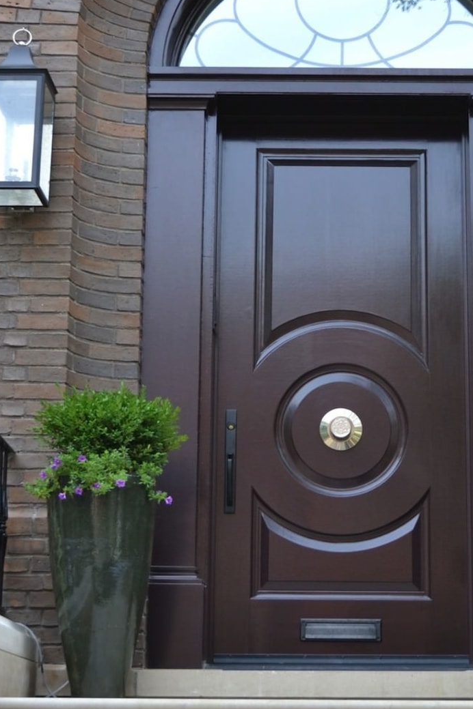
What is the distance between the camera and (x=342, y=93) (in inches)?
244

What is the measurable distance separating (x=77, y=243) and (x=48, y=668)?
1.76 meters

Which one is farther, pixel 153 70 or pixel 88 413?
pixel 153 70

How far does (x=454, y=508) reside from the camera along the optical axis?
6011mm

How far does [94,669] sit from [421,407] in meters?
1.91

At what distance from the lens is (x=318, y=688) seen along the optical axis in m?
5.27

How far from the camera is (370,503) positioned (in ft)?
19.8

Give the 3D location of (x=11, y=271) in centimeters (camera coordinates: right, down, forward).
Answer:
(-93, -35, 585)

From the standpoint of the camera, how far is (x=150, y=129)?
6.21 meters

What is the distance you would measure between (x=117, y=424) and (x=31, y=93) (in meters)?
1.49

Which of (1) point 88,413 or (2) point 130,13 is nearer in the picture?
(1) point 88,413

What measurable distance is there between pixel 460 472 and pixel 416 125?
159 cm

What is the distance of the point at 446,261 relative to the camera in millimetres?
6184

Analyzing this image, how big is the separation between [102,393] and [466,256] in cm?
186

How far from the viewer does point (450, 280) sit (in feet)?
20.2

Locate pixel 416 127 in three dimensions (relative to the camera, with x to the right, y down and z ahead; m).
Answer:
(0.82, -1.04, 6.33)

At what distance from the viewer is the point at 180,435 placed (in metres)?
5.54

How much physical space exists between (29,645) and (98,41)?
2.64 meters

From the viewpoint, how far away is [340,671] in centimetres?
549

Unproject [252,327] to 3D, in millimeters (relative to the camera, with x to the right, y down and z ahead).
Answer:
(71, -118, 6169)

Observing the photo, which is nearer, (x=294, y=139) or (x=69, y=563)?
(x=69, y=563)
